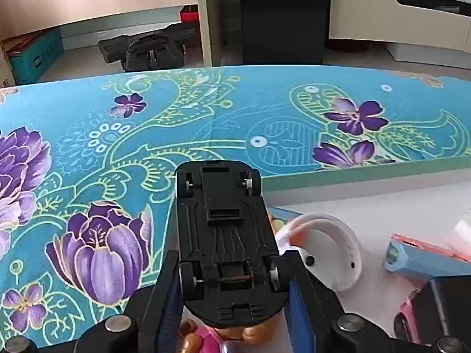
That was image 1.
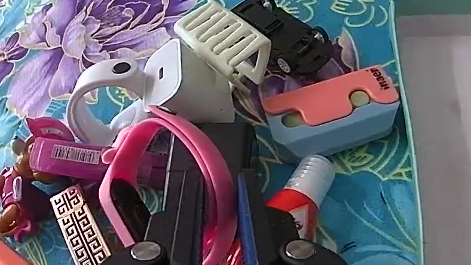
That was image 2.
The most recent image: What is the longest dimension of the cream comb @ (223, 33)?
2.2 inches
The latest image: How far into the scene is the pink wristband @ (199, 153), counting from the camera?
5.0 inches
